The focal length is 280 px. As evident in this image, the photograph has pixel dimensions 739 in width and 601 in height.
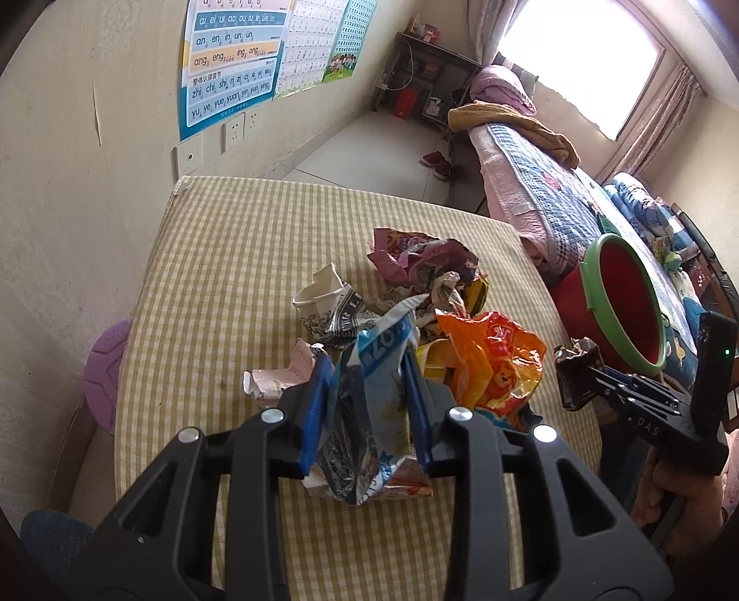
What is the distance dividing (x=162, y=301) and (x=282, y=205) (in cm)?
18.7

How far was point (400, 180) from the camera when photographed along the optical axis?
1375 millimetres

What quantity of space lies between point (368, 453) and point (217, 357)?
6.59 inches

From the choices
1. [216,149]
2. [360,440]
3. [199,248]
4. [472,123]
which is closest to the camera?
[360,440]

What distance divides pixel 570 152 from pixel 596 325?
4.633 feet

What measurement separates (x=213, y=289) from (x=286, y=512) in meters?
0.20

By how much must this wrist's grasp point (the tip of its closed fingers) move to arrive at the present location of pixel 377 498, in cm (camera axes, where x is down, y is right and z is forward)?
(10.7, 0.7, 2.5)

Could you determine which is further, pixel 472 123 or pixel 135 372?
pixel 472 123

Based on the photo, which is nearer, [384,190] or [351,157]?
[384,190]

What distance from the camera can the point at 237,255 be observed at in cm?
26.8

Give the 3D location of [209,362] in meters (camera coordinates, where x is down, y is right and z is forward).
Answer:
(0.058, -0.128, 0.201)

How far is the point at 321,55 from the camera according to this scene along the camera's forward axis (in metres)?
0.81

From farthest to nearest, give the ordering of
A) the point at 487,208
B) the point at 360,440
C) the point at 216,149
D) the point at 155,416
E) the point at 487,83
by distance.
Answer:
1. the point at 487,83
2. the point at 487,208
3. the point at 216,149
4. the point at 155,416
5. the point at 360,440

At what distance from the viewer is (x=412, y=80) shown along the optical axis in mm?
1888

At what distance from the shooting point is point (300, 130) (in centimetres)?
105.8

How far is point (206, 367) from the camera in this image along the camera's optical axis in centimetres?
19.7

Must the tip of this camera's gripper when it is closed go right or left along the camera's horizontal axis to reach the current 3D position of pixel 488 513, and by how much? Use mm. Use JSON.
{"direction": "right", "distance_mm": 24}

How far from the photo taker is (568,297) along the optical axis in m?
0.38

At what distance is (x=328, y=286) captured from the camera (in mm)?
235

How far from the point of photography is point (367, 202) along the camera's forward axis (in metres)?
0.39

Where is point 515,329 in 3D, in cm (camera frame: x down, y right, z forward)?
(3.6, 13.6, 23.6)

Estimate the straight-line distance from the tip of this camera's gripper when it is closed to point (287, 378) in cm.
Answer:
9.6

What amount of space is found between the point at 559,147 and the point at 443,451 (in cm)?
166.0

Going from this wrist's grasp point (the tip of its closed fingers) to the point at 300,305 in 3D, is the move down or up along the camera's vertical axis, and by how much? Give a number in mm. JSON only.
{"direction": "up", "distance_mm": 22}

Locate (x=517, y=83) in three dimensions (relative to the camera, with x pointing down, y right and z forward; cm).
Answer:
(-162.0, 118.1, 155.8)

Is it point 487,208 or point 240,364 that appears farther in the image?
point 487,208

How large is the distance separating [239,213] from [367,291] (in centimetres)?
17.7
